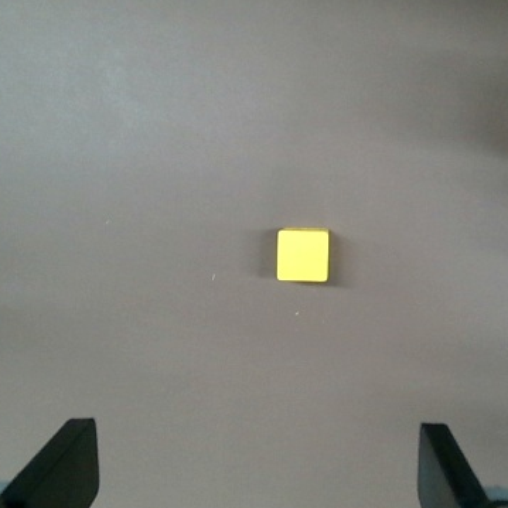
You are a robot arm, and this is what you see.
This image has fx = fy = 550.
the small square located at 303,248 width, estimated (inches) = 2.0
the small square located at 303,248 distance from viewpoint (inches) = 21.2
